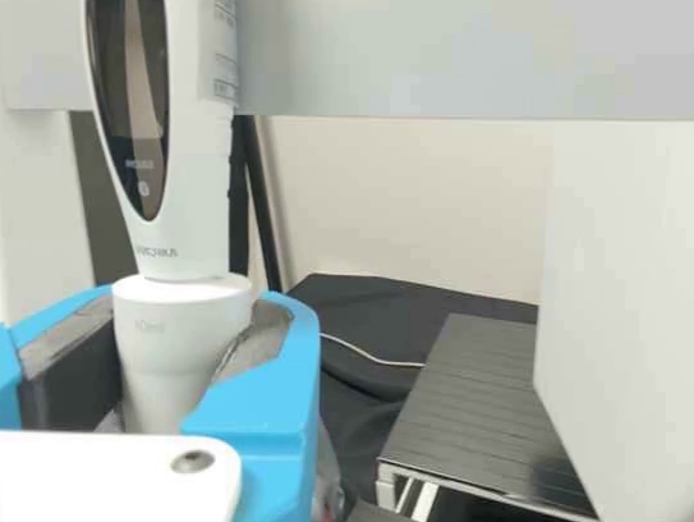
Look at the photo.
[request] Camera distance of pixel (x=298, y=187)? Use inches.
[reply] 48.8
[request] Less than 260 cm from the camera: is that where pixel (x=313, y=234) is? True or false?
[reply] True
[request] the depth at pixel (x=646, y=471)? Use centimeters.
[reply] 28.8
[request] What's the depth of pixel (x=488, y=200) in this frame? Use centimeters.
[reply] 101.7
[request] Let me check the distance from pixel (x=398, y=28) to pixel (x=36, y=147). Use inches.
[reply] 6.4
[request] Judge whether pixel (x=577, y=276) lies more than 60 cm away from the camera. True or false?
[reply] False
